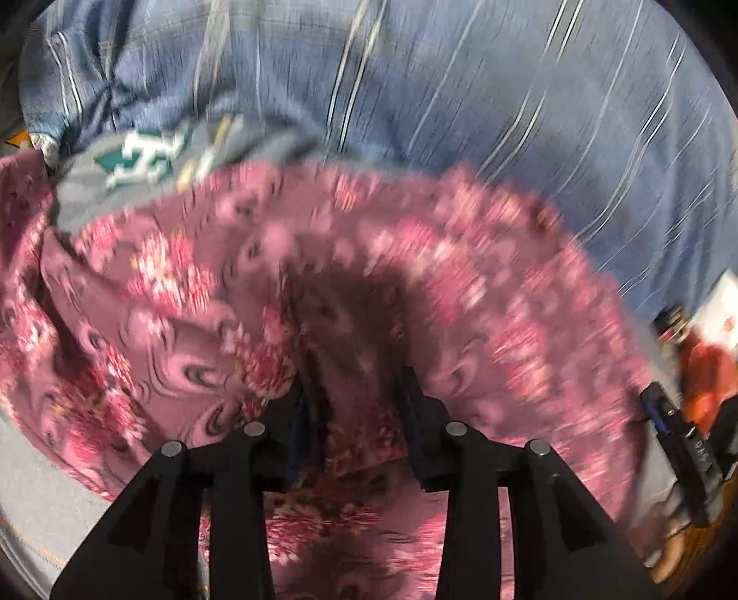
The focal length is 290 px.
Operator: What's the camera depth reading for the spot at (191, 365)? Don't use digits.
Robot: four inches
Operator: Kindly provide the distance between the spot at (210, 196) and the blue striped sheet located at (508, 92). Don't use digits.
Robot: nine inches
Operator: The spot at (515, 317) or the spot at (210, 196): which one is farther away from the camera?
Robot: the spot at (515, 317)
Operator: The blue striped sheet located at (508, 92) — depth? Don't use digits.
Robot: six inches
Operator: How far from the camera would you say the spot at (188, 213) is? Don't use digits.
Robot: five inches
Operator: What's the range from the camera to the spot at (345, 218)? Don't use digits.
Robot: six inches
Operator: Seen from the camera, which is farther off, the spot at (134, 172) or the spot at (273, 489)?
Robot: the spot at (134, 172)
